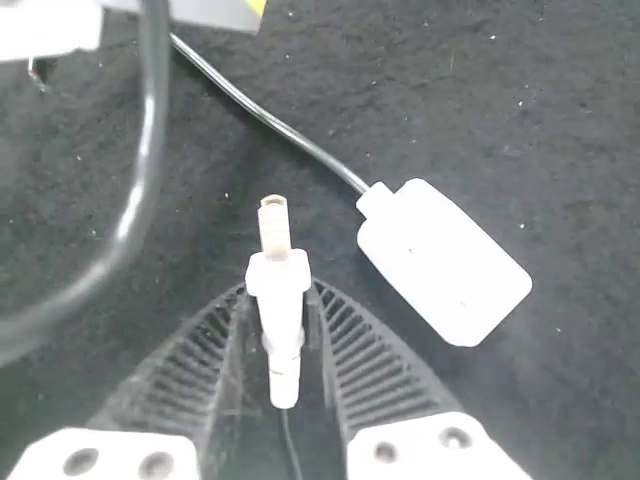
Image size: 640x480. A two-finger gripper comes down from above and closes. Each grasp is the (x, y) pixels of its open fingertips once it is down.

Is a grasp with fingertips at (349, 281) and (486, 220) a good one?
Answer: Yes

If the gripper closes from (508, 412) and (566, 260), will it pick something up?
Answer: No

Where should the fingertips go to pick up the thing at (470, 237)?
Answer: [[360, 308], [470, 199]]

